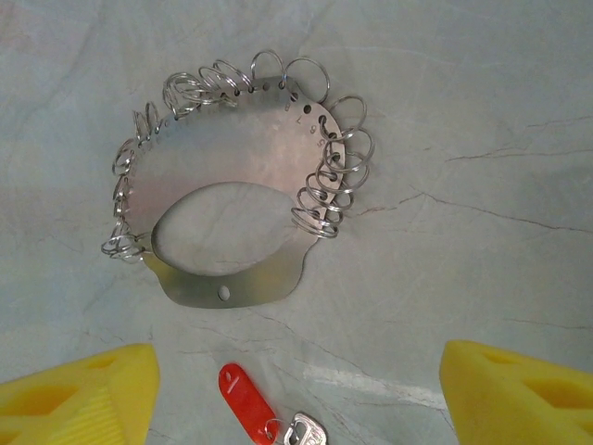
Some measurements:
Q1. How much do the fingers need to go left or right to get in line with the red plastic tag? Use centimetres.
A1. Left 2.2 centimeters

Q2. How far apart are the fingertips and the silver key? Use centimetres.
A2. ~10.6 centimeters

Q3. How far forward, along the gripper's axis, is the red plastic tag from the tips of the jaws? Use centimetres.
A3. ~6.1 centimeters

